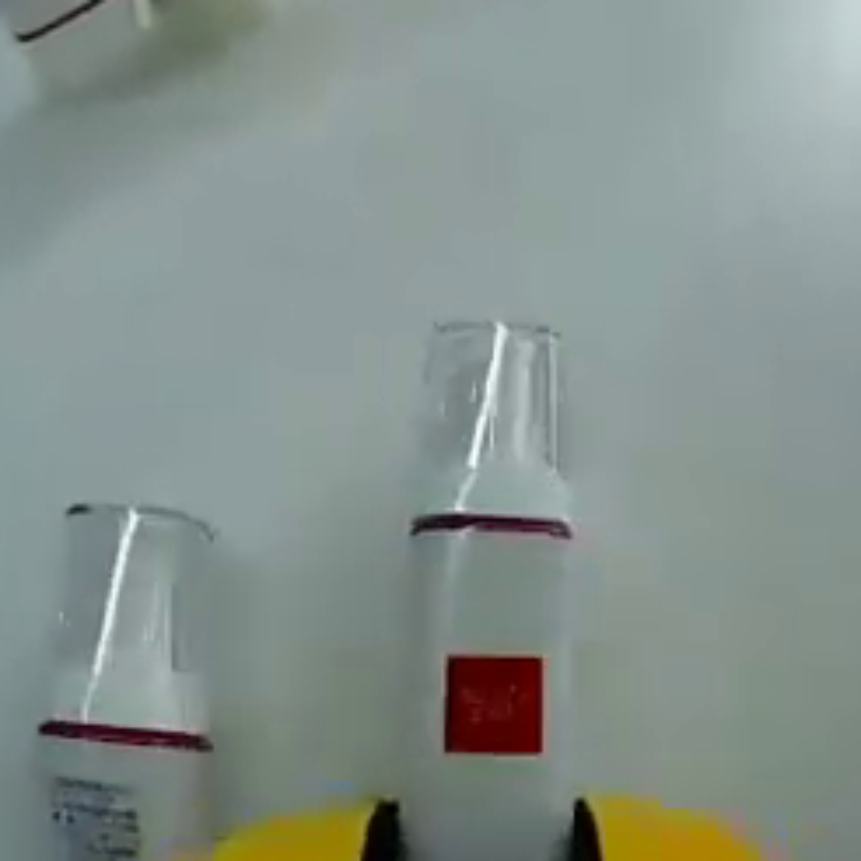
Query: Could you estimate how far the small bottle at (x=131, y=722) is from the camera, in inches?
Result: Somewhere near 4.1 inches.
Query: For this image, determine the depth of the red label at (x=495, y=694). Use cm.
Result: I'd estimate 10.5 centimetres.
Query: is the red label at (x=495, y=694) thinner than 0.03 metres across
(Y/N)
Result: Y.
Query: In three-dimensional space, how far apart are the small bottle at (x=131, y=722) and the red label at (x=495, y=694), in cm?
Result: About 5.9 centimetres.
